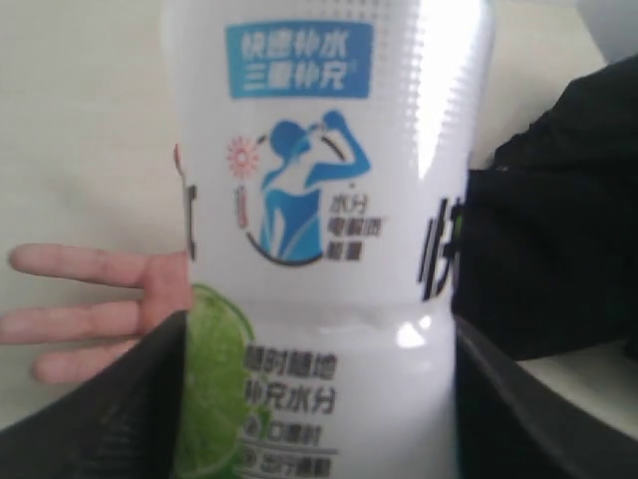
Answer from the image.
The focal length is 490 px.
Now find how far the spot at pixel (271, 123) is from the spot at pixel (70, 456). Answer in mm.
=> 52
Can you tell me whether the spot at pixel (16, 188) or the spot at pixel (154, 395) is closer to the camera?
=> spot at pixel (154, 395)
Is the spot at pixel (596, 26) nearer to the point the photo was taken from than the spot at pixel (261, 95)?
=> no
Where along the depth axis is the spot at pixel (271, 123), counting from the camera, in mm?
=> 75
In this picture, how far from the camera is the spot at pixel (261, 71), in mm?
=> 74
